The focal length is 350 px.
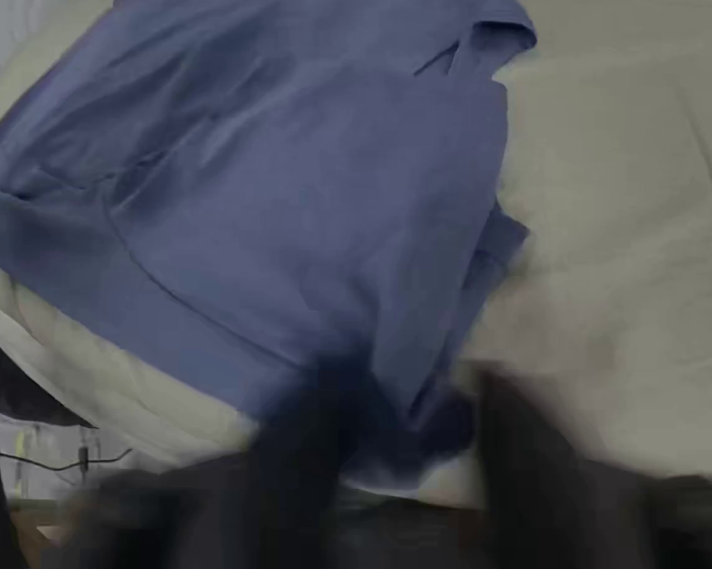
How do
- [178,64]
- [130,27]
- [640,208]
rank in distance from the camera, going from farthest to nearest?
[130,27] → [178,64] → [640,208]

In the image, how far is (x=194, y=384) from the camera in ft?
0.510

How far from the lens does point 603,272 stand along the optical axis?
0.442 feet

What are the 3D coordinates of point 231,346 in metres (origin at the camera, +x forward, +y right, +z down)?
(0.157, -0.057, 0.029)

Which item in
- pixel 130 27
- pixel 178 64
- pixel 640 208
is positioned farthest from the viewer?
pixel 130 27

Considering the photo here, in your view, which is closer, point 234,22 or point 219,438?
point 219,438

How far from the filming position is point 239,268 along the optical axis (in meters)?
0.164

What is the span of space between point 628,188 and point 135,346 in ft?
0.893

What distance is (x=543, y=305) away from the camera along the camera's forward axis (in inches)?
5.40

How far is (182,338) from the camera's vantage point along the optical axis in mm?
162

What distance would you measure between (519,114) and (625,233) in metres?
0.092

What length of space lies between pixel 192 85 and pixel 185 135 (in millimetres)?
53

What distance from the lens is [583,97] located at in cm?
16.7

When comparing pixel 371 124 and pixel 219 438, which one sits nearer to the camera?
pixel 219 438

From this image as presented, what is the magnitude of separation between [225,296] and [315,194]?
6.6 centimetres

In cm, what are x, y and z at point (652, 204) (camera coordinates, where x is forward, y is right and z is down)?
(13.8, 15.5, -3.5)

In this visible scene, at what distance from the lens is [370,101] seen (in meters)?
0.186

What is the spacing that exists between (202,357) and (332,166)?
11.4 cm

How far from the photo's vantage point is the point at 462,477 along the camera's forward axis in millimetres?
115

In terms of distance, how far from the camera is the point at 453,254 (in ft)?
0.482

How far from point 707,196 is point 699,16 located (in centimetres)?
28.5

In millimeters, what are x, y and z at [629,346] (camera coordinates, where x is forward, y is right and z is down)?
(122, 116, 33)

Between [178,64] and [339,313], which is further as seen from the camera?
[178,64]
